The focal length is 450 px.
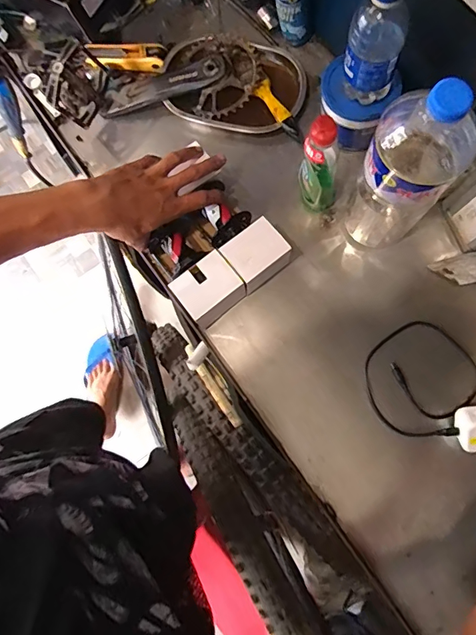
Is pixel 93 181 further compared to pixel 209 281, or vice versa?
pixel 209 281

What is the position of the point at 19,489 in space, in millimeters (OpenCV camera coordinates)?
(-197, 151, 444)

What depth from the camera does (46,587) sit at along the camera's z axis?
1.033 ft

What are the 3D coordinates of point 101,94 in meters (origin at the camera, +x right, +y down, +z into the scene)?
(-0.206, -0.337, 0.646)

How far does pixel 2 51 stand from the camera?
0.696m

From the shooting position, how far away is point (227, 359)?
0.593m

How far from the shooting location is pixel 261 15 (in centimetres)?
64.3

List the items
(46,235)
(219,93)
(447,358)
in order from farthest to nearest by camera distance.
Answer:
(219,93) → (447,358) → (46,235)

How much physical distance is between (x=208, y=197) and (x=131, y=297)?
50.4 cm

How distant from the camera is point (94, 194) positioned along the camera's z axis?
1.516 feet

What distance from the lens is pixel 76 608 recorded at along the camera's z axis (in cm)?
32.1

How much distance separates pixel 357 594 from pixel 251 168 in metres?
1.148

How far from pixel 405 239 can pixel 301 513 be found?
0.454 meters

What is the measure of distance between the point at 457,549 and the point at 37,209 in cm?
58.4

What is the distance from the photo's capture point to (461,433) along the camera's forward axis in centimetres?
53.5

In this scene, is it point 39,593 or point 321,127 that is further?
point 321,127

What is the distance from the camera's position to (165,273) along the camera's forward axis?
60.9cm

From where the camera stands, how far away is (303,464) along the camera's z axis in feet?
1.858

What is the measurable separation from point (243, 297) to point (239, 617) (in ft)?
2.332

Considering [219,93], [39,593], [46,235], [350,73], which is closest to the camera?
[39,593]

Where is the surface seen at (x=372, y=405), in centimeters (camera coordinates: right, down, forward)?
(16.8, 10.6, 57.4)

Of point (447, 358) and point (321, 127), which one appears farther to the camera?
point (447, 358)

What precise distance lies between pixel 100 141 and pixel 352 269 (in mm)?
432
